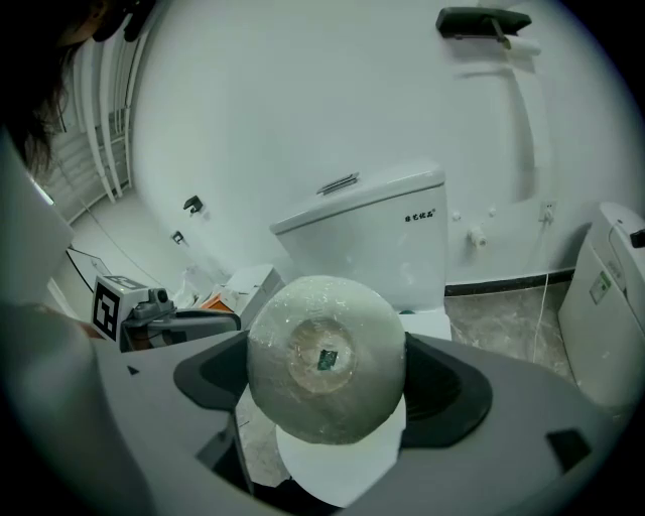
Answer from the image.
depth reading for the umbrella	Not in frame
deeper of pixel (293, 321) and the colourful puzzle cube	Colourful puzzle cube not found
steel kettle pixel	No steel kettle in this image
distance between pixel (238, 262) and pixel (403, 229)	1453 mm
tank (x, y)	(373, 237)
